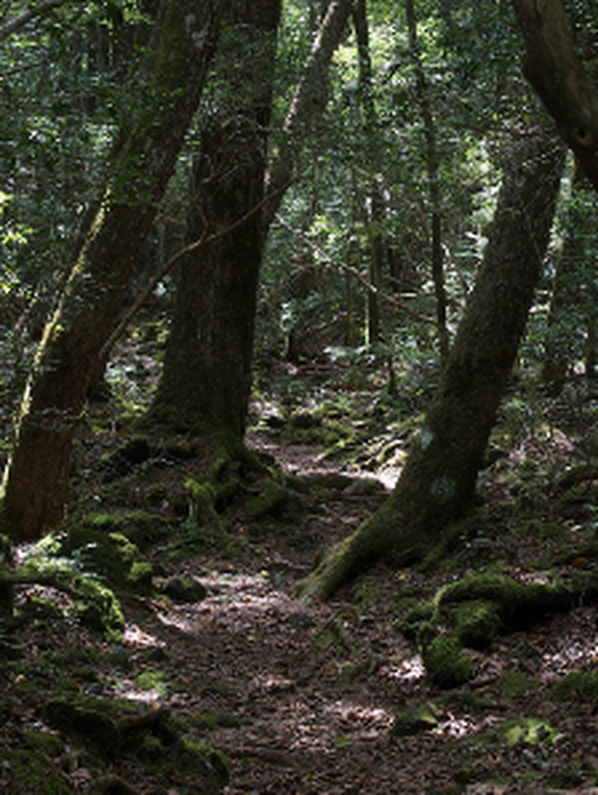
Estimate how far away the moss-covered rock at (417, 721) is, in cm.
654.7
